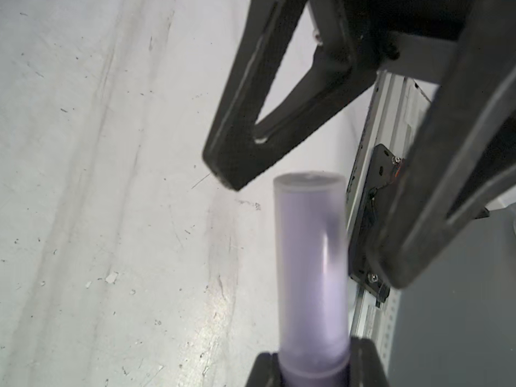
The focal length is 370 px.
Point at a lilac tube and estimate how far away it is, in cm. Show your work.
Location: (308, 194)
Edges: (279, 328), (348, 327)
Size in the image = sqrt((348 - 279)^2 + (328 - 327)^2) = 69 px
Actual size ≈ 1.5 cm
Depth = focal length * actual size / size in the image = 370 * 1.5 / 69 = 8.0 cm
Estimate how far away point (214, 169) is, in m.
0.107
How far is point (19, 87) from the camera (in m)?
0.270
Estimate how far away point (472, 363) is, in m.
0.529
